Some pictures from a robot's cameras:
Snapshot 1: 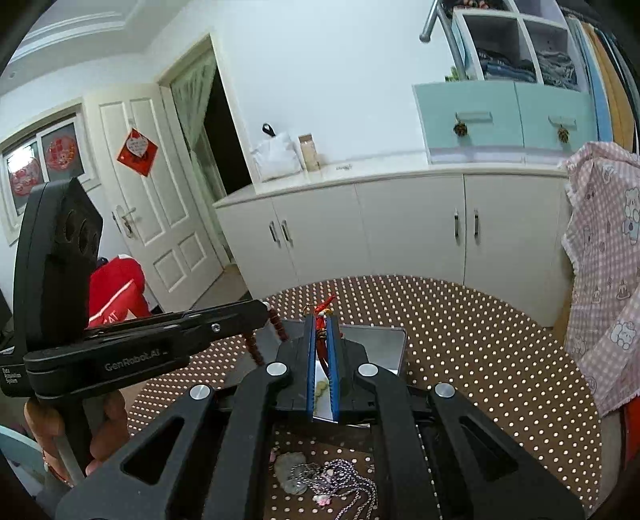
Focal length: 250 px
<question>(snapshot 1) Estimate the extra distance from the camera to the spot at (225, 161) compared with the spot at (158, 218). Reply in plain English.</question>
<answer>by 47 cm</answer>
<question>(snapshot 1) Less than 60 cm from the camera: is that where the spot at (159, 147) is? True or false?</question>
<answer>False.</answer>
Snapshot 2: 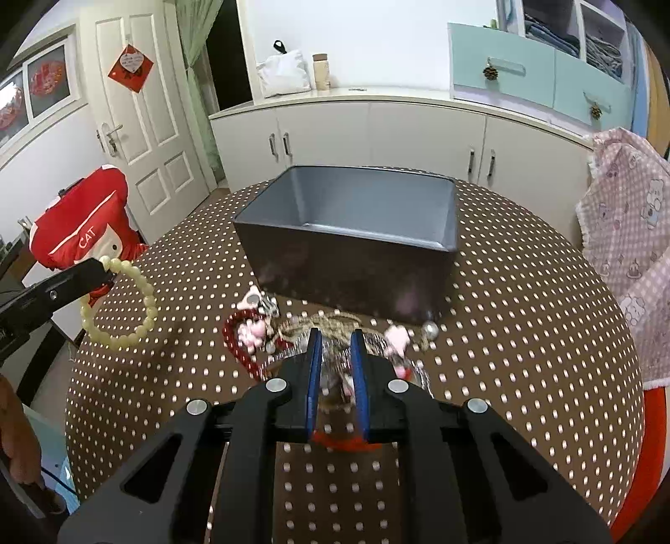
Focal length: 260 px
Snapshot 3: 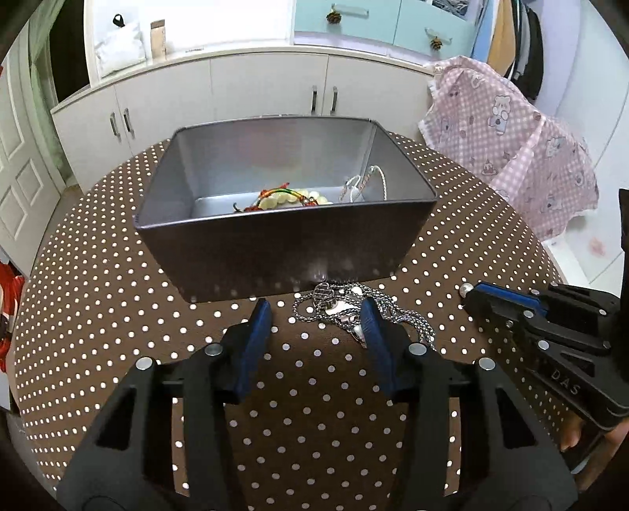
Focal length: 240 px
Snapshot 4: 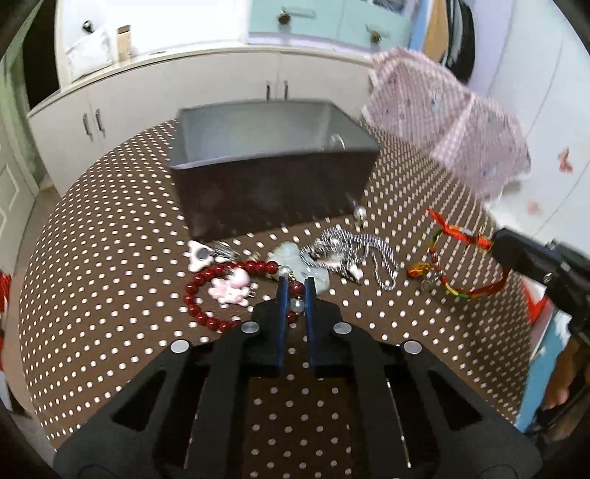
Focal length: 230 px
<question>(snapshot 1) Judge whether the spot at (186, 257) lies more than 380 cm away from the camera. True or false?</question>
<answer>False.</answer>
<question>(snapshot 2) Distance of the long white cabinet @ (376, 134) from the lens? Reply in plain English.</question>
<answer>Roughly 77 cm.</answer>
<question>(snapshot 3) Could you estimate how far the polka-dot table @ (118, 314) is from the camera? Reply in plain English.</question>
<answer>Roughly 11 cm from the viewpoint.</answer>
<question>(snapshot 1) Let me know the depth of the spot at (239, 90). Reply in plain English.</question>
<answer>Depth: 125 cm.</answer>
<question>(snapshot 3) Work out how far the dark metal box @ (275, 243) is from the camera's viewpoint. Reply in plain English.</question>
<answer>Around 10 cm.</answer>
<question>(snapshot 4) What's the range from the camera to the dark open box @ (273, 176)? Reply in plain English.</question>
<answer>The camera is 13 cm from the dark open box @ (273, 176).</answer>
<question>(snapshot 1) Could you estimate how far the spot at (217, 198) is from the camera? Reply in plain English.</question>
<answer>I'd estimate 225 cm.</answer>
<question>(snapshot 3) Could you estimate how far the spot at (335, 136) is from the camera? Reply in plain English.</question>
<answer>Estimated at 17 cm.</answer>
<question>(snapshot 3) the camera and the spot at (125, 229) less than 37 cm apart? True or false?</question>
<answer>True.</answer>
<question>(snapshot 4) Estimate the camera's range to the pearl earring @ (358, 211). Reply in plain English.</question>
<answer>The depth is 19 cm.</answer>
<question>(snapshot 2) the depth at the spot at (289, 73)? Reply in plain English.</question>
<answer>Roughly 100 cm from the viewpoint.</answer>
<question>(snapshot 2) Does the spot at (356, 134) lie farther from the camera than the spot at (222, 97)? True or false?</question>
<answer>False.</answer>
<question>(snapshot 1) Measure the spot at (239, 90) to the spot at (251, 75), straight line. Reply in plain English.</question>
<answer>It's about 14 cm.</answer>
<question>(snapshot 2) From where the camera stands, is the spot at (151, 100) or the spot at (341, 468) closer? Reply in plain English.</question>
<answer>The spot at (341, 468) is in front.</answer>
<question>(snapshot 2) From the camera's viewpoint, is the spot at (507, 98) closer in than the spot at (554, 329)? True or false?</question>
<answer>False.</answer>
